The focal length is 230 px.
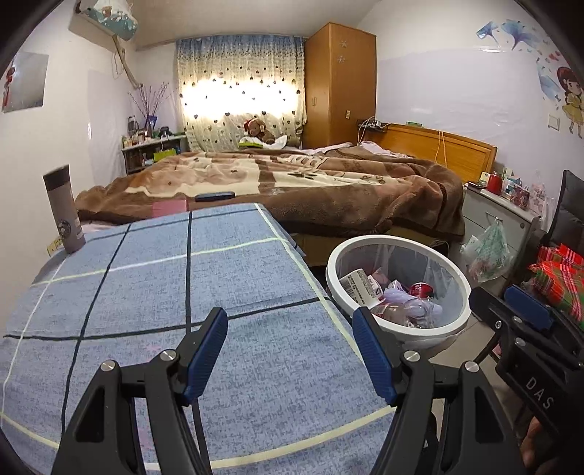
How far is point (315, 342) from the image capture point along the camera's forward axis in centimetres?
20.7

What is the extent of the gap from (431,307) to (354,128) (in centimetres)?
214.4

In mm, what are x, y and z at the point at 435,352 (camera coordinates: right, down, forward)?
(174, 118, 206)

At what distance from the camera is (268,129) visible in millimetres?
2378

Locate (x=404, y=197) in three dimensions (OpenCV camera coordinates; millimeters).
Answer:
(453, -217, 777)

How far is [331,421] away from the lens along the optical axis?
139 millimetres

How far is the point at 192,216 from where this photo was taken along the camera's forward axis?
1.548ft

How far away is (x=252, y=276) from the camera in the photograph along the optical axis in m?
0.30

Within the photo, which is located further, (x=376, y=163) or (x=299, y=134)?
(x=299, y=134)

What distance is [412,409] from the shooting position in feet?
0.15

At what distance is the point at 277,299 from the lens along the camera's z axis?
260 millimetres

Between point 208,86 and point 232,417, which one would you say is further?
point 208,86

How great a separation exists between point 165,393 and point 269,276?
248 millimetres

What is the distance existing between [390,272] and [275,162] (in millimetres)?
1060

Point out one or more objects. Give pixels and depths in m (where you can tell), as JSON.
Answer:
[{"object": "blue checked tablecloth", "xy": [164, 292], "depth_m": 0.263}, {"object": "brown blanket", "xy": [292, 183], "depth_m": 0.901}, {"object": "grey thermos", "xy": [64, 216]}, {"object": "wardrobe", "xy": [339, 84], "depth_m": 1.650}, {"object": "white round trash bin", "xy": [398, 322]}]

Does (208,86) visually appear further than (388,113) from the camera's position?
Yes

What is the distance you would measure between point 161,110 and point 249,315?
9.026 ft

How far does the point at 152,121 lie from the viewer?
1.90m
